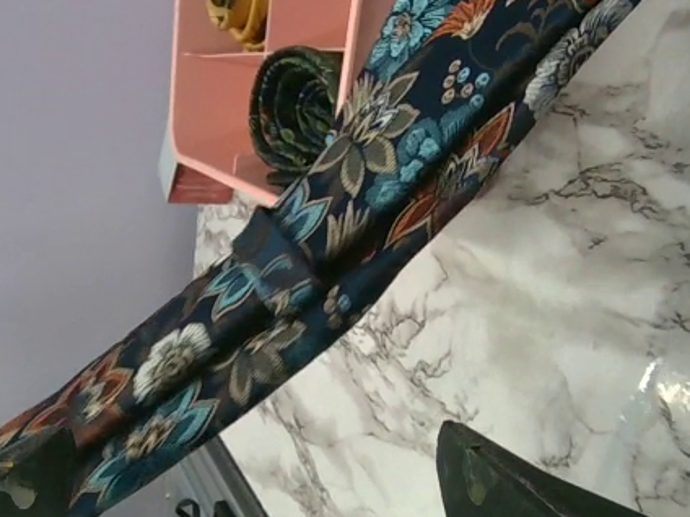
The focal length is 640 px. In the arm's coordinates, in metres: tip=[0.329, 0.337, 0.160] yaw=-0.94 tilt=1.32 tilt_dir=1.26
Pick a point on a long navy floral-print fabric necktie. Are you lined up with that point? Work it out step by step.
Long navy floral-print fabric necktie: pixel (482, 41)
Where the gripper would land, going straight down: (665, 413)
Error right in the picture ≈ 0.039 m, ignoring height (the point only appears left of the landing spot because of the viewpoint)
Error up in the picture ≈ 0.082 m
Picture right, in the arm's axes = (cos(yaw), sin(yaw)) = (cos(-0.94), sin(-0.94)) = (0.590, -0.808)
Picture up, in the arm's axes = (-sin(yaw), cos(yaw)) = (0.808, 0.590)
Move = error right · picture right + error up · picture up = 0.039 · (0.590, -0.808) + 0.082 · (0.808, 0.590) = (0.089, 0.017) m
New position = tip + move = (0.329, 0.337) + (0.089, 0.017) = (0.418, 0.354) m
Length of the move = √(0.089² + 0.017²) = 0.091 m
Lined up (within 0.02 m)? 0.091 ≥ 0.02, so no
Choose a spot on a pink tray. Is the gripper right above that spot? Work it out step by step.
Pink tray: pixel (331, 4)
Where the gripper would land, going straight down: (665, 413)
Error right in the picture ≈ -0.132 m
Error up in the picture ≈ 0.196 m
Picture right, in the arm's axes = (cos(yaw), sin(yaw)) = (cos(-0.94), sin(-0.94)) = (0.590, -0.808)
Picture up, in the arm's axes = (-sin(yaw), cos(yaw)) = (0.808, 0.590)
Move = error right · picture right + error up · picture up = -0.132 · (0.590, -0.808) + 0.196 · (0.808, 0.590) = (0.080, 0.222) m
New position = tip + move = (0.329, 0.337) + (0.080, 0.222) = (0.409, 0.559) m
Length of the move = √(0.080² + 0.222²) = 0.236 m
Lined up (within 0.02 m)? 0.236 ≥ 0.02, so no
